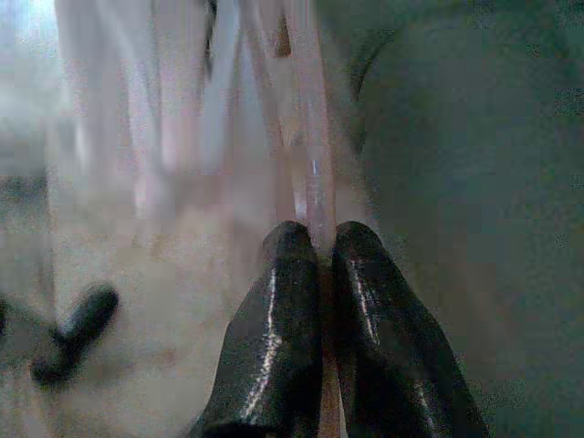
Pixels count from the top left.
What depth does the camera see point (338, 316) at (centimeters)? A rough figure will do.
7 cm
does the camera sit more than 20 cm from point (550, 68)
yes
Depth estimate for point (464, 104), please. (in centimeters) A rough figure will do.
38 cm
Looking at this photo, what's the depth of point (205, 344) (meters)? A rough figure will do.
0.64 m
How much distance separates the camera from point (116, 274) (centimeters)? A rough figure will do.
68 cm
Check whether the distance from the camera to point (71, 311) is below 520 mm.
no
